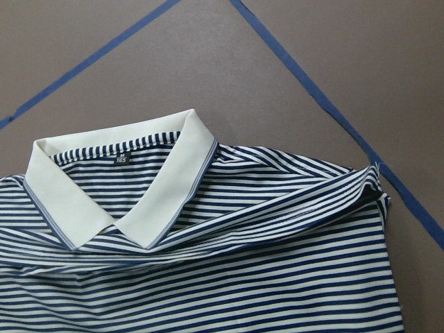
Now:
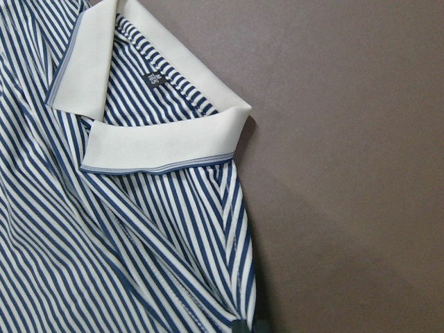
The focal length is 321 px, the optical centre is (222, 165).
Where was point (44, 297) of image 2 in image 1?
out of view
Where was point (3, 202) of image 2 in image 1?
out of view
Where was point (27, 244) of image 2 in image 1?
out of view
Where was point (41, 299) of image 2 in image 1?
out of view
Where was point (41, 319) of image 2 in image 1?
out of view
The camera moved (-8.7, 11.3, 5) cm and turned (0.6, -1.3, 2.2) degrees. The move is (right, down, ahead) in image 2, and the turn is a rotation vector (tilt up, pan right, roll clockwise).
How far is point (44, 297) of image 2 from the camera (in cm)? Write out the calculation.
In image 1: out of view, so can't triangulate
Estimated depth ≈ 23.4 cm
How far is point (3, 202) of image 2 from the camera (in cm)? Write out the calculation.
In image 1: out of view, so can't triangulate
Estimated depth ≈ 25.1 cm
